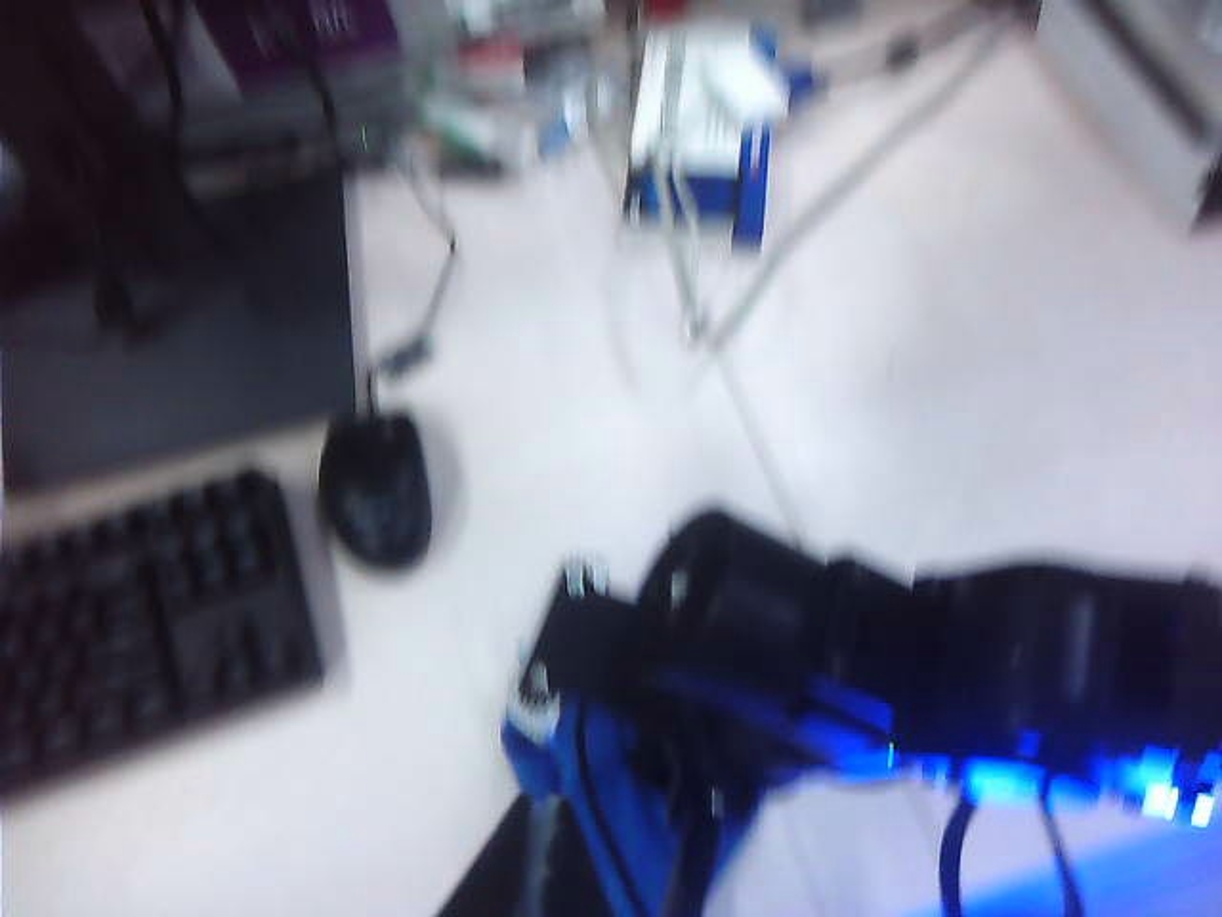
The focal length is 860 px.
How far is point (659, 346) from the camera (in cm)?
56.6
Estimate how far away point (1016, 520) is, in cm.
50.0
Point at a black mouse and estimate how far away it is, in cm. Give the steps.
Pixel: (377, 493)
Endpoints: (319, 497), (429, 485)
Apparent size = sqrt((429 - 319)^2 + (497 - 485)^2) = 111 px
Physical size: about 6.3 cm
Depth = focal length * physical size / apparent size = 860 * 6.3 / 111 = 48.8 cm
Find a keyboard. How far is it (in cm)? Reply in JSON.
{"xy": [144, 621], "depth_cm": 47.1}
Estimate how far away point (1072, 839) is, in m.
0.43
